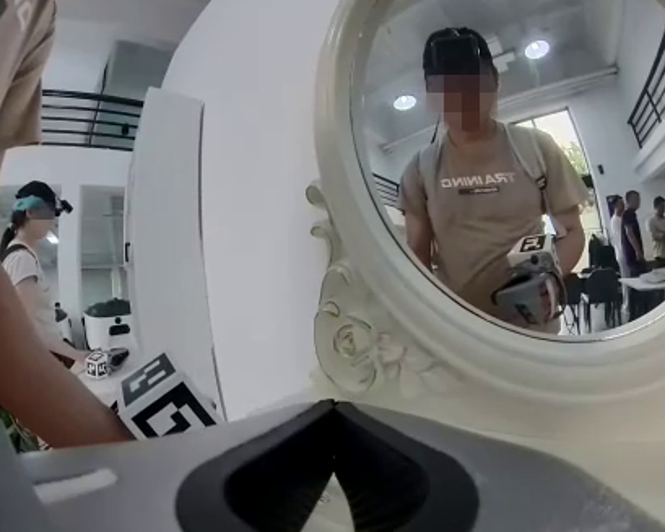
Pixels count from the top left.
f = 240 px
pixel (x=228, y=181) depth: 696 mm.
depth at pixel (x=231, y=344): 728 mm.
depth excess of pixel (x=365, y=85) over pixel (x=329, y=414): 222 mm.
